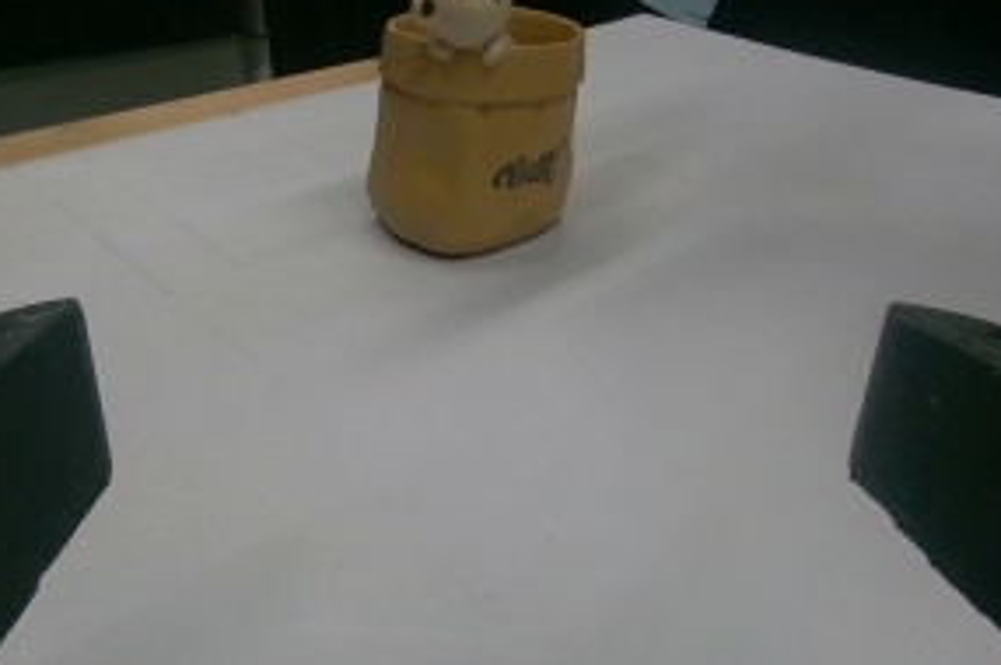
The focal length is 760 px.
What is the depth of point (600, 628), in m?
0.166
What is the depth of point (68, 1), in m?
1.507
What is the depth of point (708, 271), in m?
0.299
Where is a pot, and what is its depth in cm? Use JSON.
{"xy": [477, 127], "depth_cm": 26.8}
